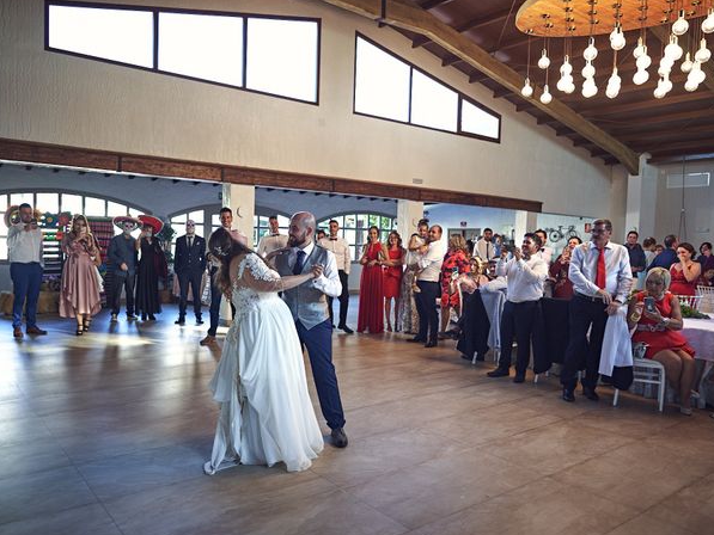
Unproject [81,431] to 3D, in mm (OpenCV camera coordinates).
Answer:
(-1883, 1126, 3786)

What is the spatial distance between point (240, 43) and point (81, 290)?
14.8ft

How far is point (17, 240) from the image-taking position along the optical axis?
22.9 ft

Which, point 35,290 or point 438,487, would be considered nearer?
point 438,487

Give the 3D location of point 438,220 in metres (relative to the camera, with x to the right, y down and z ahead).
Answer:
(2.81, -1.63, 19.27)

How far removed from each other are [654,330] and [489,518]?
9.55ft

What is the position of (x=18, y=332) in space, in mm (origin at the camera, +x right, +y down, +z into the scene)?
(-4329, 834, 7089)

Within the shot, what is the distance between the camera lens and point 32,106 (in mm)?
7201

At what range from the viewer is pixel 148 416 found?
4.18m

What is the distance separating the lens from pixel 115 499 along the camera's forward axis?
281 centimetres

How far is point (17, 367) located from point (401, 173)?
289 inches

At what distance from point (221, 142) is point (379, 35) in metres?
3.93

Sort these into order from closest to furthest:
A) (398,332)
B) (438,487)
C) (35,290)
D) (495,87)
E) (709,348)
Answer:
1. (438,487)
2. (709,348)
3. (35,290)
4. (398,332)
5. (495,87)

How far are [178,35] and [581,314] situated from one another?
6911mm

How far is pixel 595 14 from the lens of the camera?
588 centimetres

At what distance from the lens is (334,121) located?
9791mm

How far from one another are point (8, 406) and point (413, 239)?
206 inches

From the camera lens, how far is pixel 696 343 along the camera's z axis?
15.9 feet

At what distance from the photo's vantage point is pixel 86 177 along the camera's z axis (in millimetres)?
11702

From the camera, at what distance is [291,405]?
322 centimetres

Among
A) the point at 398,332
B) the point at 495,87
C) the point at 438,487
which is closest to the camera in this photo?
the point at 438,487

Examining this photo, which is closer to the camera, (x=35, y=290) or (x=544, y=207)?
(x=35, y=290)
